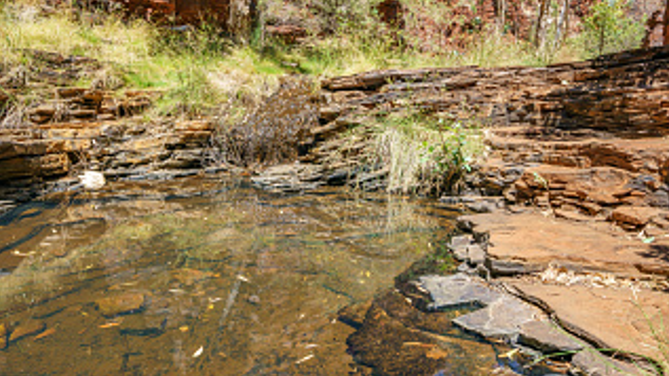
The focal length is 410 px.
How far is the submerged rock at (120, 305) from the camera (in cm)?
233.9
